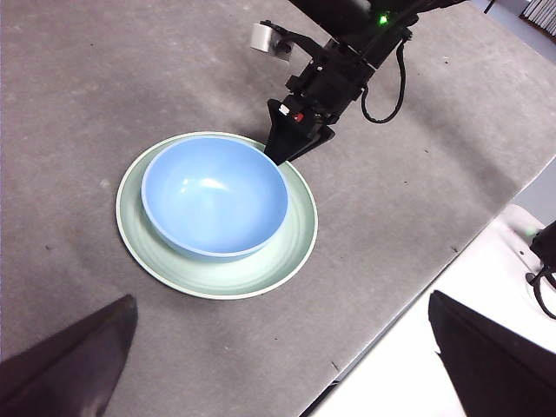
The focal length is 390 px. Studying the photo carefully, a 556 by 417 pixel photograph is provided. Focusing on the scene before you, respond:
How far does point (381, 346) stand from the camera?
387 millimetres

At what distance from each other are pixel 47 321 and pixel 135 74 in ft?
1.051

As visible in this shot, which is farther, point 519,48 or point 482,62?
point 519,48

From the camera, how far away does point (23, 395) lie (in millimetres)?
76

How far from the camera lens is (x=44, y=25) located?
1.677ft

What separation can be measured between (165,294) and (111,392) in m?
0.260

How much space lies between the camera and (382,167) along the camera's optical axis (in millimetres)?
526

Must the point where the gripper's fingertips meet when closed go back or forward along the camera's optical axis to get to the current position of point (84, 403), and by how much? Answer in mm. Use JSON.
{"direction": "back", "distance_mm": 27}

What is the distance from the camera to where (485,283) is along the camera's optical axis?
472 mm

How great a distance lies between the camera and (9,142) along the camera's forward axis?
404 mm

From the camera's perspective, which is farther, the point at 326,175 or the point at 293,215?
the point at 326,175

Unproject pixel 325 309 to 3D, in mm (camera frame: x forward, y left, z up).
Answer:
(391, -40, -100)

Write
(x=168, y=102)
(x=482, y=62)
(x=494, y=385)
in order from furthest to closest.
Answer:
1. (x=482, y=62)
2. (x=168, y=102)
3. (x=494, y=385)

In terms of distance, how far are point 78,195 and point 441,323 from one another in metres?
0.376

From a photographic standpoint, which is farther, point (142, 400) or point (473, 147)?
point (473, 147)

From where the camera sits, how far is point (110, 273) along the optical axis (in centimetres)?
35.7

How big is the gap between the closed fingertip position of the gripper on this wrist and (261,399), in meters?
0.246

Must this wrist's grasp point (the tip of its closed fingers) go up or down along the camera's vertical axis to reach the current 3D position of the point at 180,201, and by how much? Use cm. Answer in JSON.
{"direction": "up", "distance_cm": 3.8}

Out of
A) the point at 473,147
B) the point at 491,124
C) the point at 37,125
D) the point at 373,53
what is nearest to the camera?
the point at 373,53

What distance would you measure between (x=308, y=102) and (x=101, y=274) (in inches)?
10.33

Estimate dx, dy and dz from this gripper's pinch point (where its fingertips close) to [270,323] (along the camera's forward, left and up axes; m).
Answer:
(0.246, 0.014, -0.078)

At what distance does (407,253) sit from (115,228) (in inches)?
12.44

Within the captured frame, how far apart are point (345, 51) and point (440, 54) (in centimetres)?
44.1

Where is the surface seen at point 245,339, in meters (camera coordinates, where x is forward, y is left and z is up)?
(0.356, 0.035, -0.117)

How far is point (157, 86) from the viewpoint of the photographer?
1.650 feet

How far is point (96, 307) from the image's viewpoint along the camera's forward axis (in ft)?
1.109

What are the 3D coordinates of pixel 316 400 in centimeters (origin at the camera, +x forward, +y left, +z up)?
(34.7, -2.8, -16.9)
